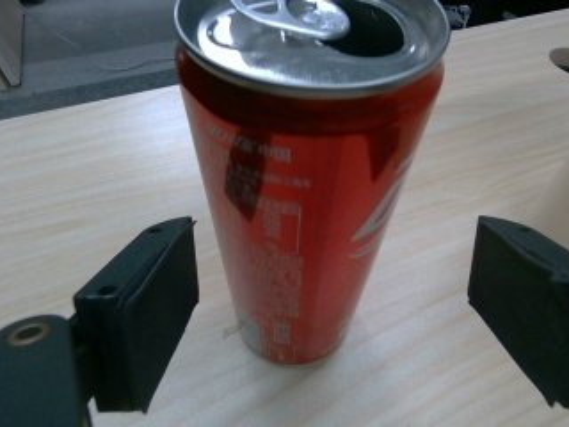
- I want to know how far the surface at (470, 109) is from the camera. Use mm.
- That's 290 mm.
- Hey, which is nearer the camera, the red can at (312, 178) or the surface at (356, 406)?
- Looks like the red can at (312, 178).
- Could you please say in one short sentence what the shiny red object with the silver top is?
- It is an opened drink can.
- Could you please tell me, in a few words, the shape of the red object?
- A tall cylinder
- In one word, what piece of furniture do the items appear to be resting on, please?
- Table
